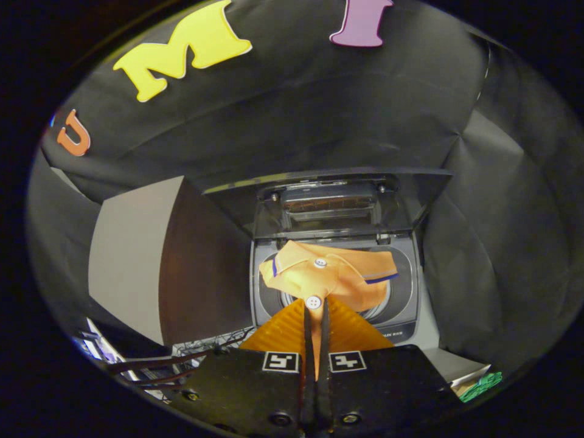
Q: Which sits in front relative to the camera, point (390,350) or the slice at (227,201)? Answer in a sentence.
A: I can't spot any slice.
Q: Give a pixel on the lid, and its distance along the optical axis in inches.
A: (325,194), 9.9in
